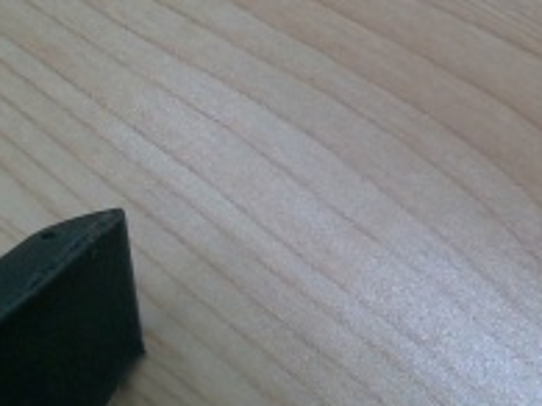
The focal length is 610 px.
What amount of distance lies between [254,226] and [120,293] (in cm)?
3.1

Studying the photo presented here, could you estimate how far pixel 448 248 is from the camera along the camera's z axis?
0.099m

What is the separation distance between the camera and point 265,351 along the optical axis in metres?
0.097

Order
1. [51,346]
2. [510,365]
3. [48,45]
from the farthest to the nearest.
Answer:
[48,45] → [510,365] → [51,346]

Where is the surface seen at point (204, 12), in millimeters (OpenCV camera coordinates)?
(-13, -40, 130)

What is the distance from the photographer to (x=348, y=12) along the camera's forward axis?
0.409 ft

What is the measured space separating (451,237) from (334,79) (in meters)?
0.040

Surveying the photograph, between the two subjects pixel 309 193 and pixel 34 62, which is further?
pixel 34 62

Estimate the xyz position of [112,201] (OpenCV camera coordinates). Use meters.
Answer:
(-0.027, 0.000, 0.113)

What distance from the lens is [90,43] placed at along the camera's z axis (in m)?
0.131

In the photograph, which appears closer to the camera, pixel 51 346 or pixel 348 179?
pixel 51 346

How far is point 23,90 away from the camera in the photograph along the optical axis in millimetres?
127

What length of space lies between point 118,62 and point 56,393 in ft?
0.248

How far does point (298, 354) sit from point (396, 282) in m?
0.019

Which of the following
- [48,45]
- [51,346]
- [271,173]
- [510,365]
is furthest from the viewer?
[48,45]

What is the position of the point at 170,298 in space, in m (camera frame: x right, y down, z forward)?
(-0.016, 0.016, 0.103)

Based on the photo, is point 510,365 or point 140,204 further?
point 140,204

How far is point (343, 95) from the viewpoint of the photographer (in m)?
0.116

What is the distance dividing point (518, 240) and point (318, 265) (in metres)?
0.034

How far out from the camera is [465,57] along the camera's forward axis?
11.5cm

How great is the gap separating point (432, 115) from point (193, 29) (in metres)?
0.053

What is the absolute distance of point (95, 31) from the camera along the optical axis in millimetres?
132

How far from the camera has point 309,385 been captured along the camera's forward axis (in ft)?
0.306
